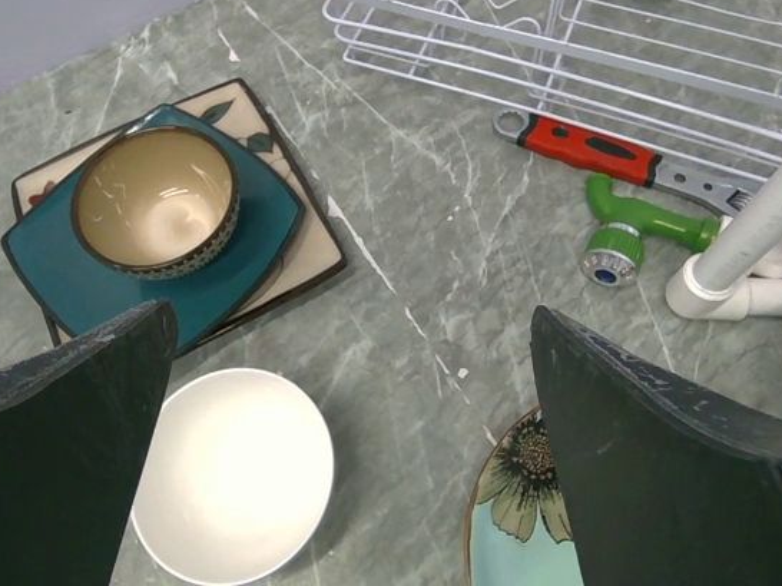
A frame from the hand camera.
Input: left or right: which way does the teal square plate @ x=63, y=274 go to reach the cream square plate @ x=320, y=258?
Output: right
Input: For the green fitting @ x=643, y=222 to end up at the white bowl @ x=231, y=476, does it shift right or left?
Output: left
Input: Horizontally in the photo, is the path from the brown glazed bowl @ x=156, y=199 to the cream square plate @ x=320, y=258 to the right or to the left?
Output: right
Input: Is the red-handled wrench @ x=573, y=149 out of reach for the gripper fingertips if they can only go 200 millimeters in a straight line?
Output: yes
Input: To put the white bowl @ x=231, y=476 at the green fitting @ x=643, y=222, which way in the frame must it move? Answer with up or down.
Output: up
